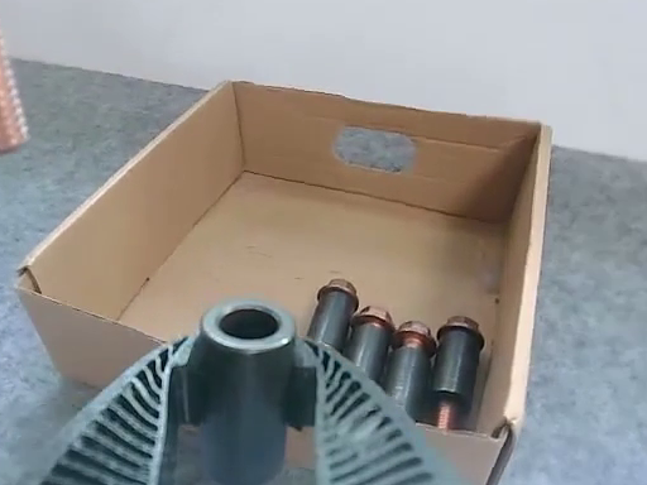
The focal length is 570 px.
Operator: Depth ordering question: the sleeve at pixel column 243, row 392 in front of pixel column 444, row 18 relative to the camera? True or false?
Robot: True
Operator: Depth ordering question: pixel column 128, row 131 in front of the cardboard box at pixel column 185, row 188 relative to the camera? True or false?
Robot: False
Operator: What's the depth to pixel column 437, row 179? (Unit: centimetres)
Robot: 34.7
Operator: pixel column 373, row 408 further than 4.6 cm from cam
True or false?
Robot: True
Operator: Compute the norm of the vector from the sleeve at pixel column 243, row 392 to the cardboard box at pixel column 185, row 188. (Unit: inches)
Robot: 9.3
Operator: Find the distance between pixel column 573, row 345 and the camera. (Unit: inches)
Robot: 11.0
